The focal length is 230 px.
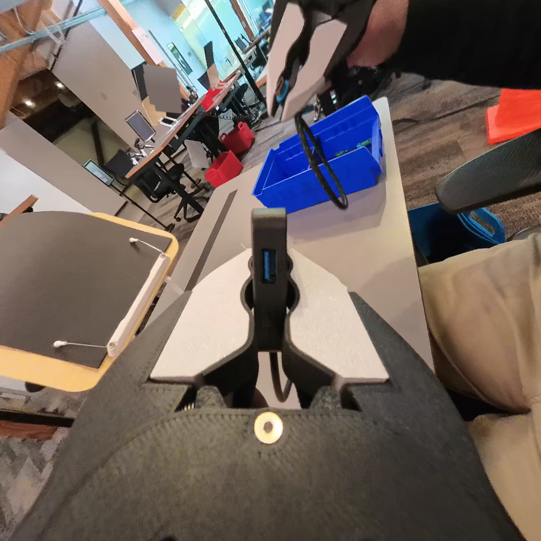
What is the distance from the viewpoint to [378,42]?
24.3 cm

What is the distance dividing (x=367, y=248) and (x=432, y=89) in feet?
7.080

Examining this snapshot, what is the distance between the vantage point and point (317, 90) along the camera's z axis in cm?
23.3

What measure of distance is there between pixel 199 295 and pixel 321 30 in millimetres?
277

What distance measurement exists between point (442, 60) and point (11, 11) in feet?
20.753

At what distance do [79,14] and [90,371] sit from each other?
7918 mm

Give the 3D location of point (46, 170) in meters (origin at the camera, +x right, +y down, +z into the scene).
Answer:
(-4.391, -1.967, 4.458)

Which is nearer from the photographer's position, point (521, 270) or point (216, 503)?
point (216, 503)

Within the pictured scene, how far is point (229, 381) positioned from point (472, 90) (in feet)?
7.594

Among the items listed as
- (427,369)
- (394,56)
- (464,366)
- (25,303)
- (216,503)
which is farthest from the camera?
(25,303)

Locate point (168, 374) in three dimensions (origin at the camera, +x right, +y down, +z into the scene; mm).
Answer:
(-28, 29, 63)

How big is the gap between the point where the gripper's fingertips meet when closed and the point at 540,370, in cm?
31.4

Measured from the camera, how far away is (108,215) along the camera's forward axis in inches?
20.66

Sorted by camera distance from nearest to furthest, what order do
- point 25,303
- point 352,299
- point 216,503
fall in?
point 216,503 → point 352,299 → point 25,303

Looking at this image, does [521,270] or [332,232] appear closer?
[521,270]

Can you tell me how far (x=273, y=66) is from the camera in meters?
0.237

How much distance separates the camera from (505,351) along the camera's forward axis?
0.886 feet

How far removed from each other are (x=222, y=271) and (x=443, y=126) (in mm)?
1994

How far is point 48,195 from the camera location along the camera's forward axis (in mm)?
3759

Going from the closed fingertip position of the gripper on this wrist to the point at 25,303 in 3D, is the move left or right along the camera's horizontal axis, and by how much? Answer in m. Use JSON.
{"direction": "left", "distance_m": 0.437}

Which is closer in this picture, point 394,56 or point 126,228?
point 394,56

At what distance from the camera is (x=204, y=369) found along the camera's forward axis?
64 mm

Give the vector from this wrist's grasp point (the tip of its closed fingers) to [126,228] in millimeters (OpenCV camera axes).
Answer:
(-328, -86, 375)

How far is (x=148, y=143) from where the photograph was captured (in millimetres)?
3106

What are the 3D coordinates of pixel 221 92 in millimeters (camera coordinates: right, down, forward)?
(-682, -2473, 3150)

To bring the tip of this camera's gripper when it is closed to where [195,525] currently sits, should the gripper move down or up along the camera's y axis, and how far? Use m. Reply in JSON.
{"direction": "down", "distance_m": 0.052}

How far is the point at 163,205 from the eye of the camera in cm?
451.5
